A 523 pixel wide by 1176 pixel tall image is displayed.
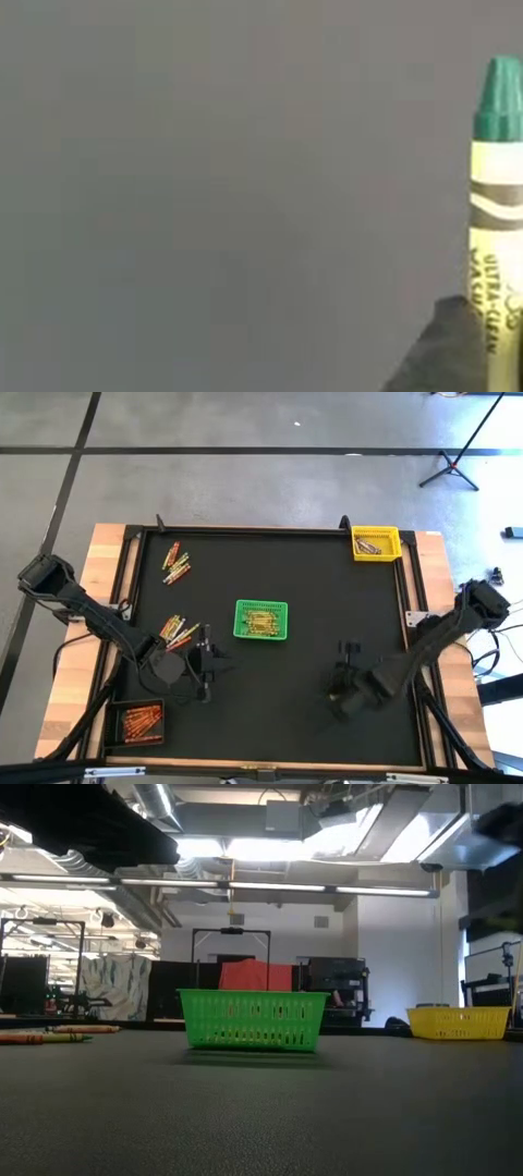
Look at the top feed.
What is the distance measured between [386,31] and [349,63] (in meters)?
0.014

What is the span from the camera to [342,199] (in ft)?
0.660

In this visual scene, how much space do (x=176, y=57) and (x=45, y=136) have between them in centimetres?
3.6

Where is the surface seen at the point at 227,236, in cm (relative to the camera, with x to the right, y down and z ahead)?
(-0.8, 1.0, 19.9)

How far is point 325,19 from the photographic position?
0.659 feet

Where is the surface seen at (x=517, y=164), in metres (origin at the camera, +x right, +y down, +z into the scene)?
(0.036, -0.005, 0.103)

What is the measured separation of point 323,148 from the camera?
0.659 feet

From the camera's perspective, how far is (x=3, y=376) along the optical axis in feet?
0.642

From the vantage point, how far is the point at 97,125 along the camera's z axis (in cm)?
19.7

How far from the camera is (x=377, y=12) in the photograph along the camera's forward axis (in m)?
0.202

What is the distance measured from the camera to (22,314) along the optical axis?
0.196 meters

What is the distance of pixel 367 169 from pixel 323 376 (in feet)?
0.184

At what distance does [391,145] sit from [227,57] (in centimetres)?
4.7

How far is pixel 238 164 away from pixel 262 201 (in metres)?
0.011

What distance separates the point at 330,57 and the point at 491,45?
1.78 inches

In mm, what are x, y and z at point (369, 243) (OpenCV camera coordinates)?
(29, 13, 202)

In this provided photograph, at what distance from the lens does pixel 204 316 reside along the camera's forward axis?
19.9cm

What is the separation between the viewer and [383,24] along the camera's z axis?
0.202 meters
